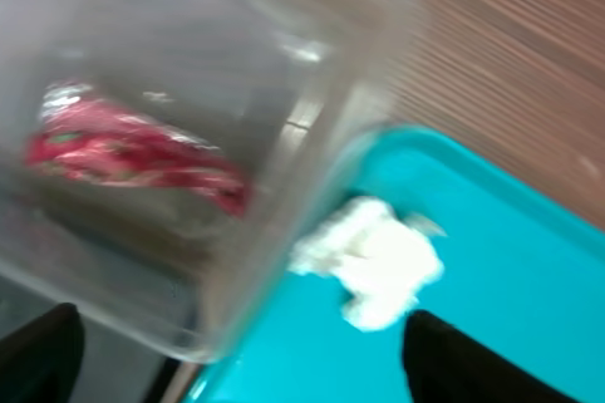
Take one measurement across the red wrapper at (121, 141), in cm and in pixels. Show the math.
True size ~ 13.4 cm
Opposite edges: (42, 122), (238, 171)
Size in the image = sqrt((238 - 42)**2 + (171 - 122)**2) = 202 px
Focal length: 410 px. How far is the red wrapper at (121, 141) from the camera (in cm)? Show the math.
Depth = focal length * true size / size in the image = 410 * 13.4 / 202 = 27.2 cm
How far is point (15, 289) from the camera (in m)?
0.287
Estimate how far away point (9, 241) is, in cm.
28.2
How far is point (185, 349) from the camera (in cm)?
18.1
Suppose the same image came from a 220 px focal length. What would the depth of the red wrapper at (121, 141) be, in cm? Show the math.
Depth = focal length * true size / size in the image = 220 * 13.4 / 202 = 14.6 cm
